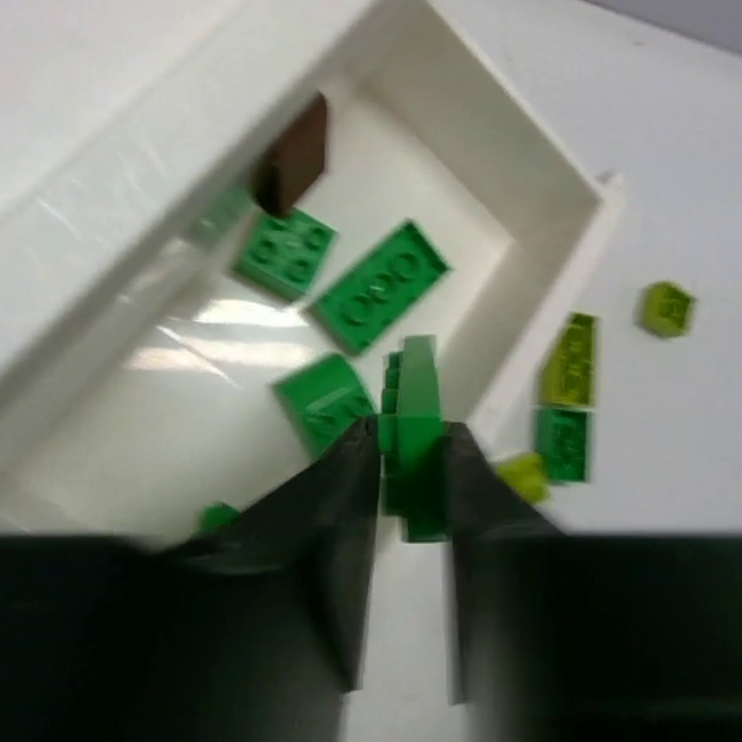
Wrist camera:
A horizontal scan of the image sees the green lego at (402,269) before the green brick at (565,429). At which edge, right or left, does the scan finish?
Right
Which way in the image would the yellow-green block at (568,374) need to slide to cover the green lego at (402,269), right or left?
Left
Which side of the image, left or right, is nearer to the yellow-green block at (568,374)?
Right
